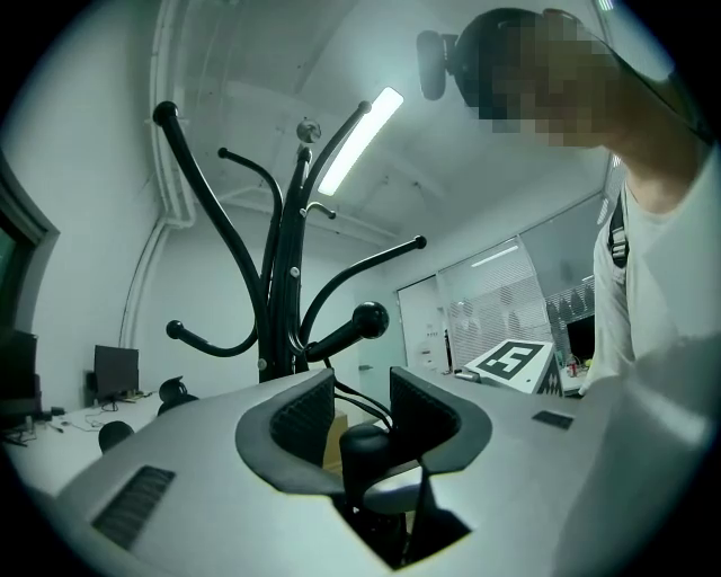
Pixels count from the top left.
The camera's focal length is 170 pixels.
The spot at pixel (381, 168) and the spot at pixel (499, 246) differ in depth, and the closer of them is the spot at pixel (499, 246).
The camera depth at the spot at pixel (430, 174) is 2.28 m.
The spot at pixel (230, 292) lies at a distance from the spot at pixel (437, 241) of about 3.24 m.
The distance from the camera to the spot at pixel (488, 176) is 1.93 m.
The camera is separated from the spot at pixel (381, 197) by 2.76 m.
